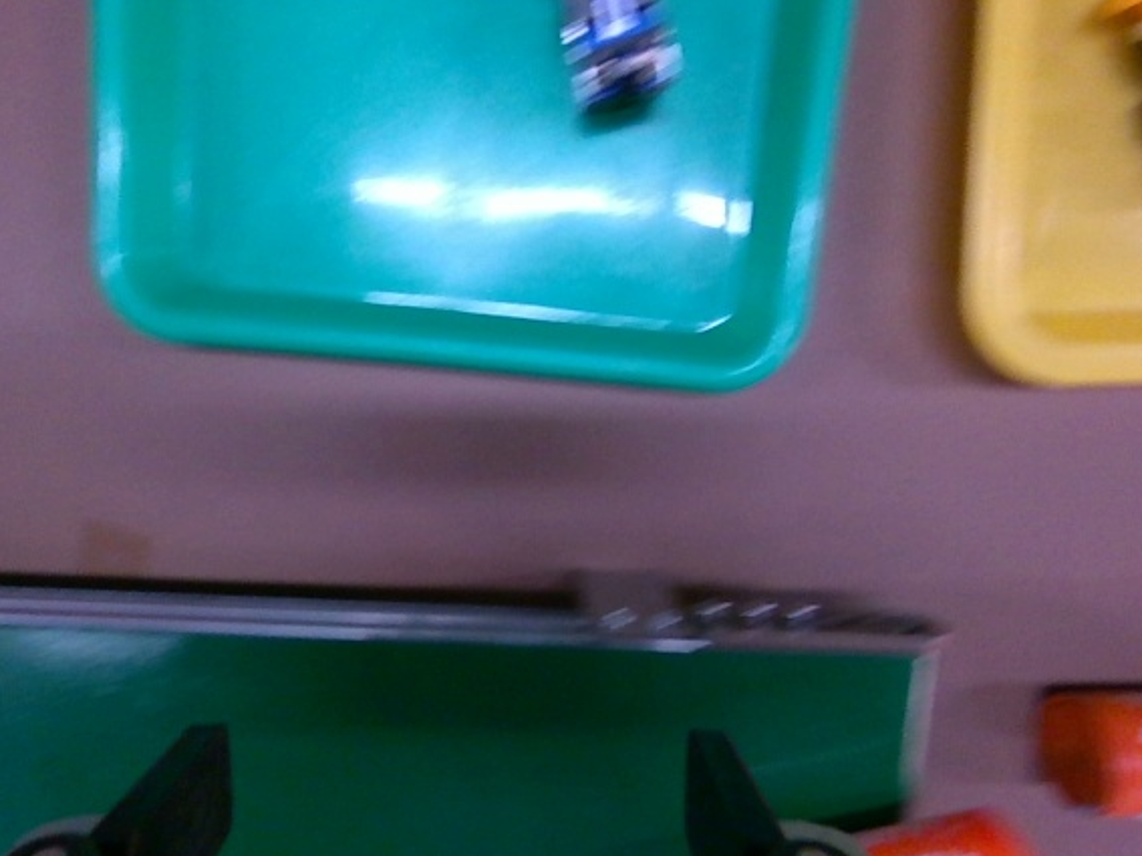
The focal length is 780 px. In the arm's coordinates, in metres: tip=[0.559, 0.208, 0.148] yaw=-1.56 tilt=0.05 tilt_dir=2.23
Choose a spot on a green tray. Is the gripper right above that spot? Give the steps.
Green tray: pixel (357, 170)
Going straight down, the gripper lands at: (502, 558)
Gap right in the picture: about -0.051 m
Gap up in the picture: about 0.151 m
Picture right, in the arm's axes = (cos(yaw), sin(yaw)) = (cos(-1.56), sin(-1.56)) = (0.011, -1.000)
Picture up, in the arm's axes = (-sin(yaw), cos(yaw)) = (1.000, 0.011)
Move = gap right * picture right + gap up * picture up = -0.051 * (0.011, -1.000) + 0.151 * (1.000, 0.011) = (0.150, 0.053) m
New position = tip + move = (0.559, 0.208) + (0.150, 0.053) = (0.709, 0.261) m
Length of the move = sqrt(0.150^2 + 0.053^2) = 0.159 m
Lined up (within 0.02 m)? 0.159 >= 0.02, so no
